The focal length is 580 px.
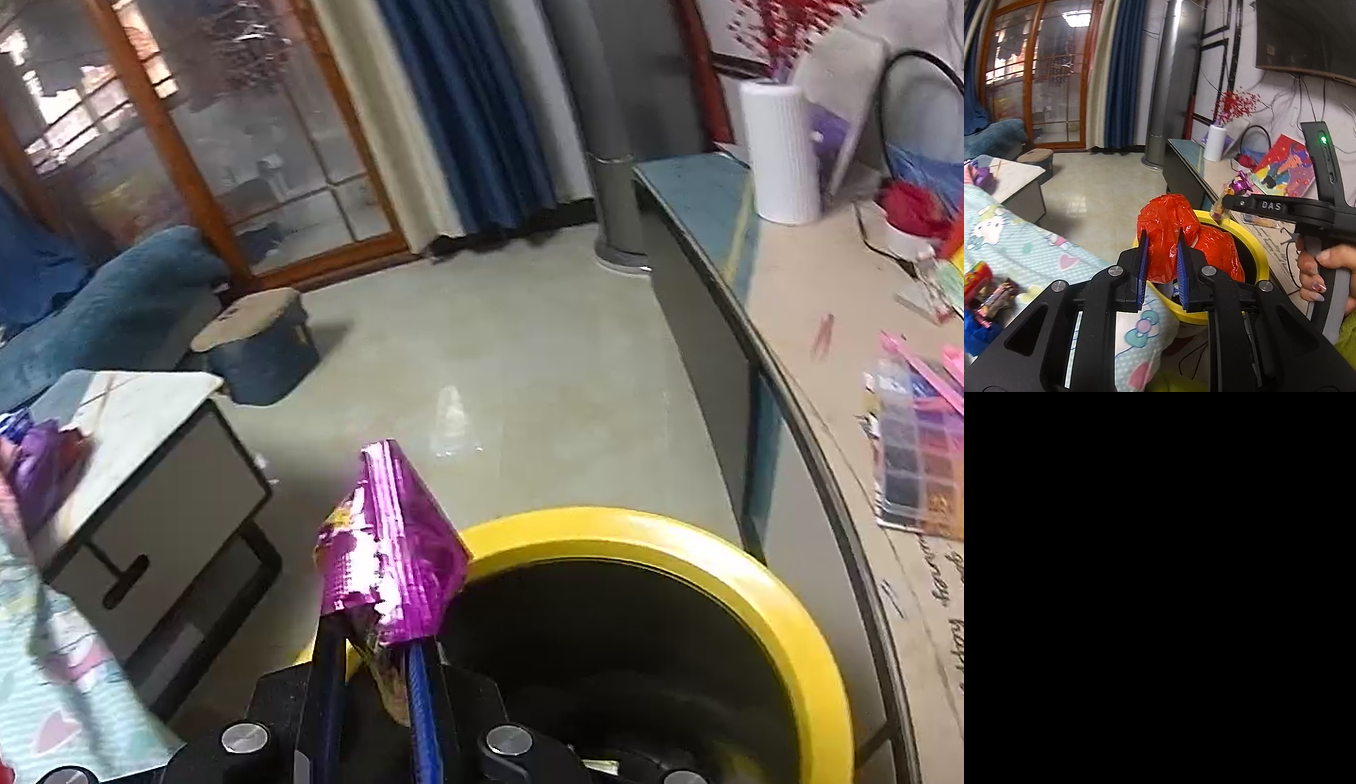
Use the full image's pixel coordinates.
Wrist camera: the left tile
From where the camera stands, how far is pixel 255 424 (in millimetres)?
1502

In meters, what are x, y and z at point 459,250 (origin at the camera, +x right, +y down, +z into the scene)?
(-0.069, -0.529, 2.108)

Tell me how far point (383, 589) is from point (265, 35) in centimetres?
236.6

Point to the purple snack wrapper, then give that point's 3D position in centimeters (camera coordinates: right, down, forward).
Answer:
(392, 563), at (-1.7, 3.3, 10.6)

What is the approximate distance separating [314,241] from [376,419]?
1.304 m

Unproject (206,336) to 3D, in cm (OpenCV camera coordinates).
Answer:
(-79.2, -18.3, 155.1)

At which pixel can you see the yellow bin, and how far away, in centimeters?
(795, 620), 21.7 centimeters

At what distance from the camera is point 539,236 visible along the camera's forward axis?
201.5cm

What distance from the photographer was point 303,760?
66 mm

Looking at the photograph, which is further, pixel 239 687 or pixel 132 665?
pixel 239 687

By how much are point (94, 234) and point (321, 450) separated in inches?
76.37

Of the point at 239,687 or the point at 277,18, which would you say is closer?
the point at 239,687

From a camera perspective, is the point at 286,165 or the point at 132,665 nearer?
the point at 132,665

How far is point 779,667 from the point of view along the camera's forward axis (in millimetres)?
215

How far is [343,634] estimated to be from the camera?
10.3 centimetres

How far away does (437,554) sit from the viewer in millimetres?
112

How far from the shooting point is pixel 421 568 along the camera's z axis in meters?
0.108

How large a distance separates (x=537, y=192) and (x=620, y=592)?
1.769m

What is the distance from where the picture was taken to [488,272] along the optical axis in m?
1.881
